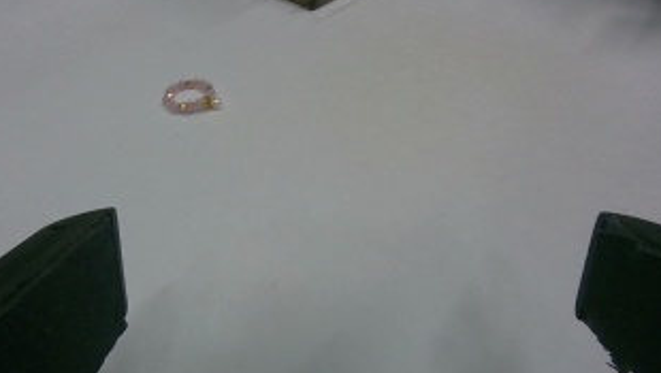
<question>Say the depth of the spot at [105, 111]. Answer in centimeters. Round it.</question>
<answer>Approximately 22 cm</answer>
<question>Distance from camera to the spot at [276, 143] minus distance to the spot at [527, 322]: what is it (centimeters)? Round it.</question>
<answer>Approximately 6 cm</answer>
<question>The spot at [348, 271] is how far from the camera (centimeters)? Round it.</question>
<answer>Approximately 16 cm</answer>
